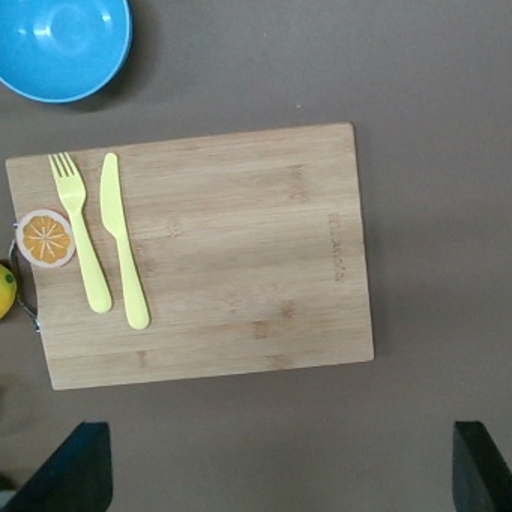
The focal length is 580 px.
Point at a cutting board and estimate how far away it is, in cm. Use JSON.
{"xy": [246, 219], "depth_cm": 55.7}
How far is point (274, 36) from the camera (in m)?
0.539
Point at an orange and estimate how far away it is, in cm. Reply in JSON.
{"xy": [42, 234], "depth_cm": 55.3}
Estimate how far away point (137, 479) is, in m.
0.620
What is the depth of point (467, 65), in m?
0.545
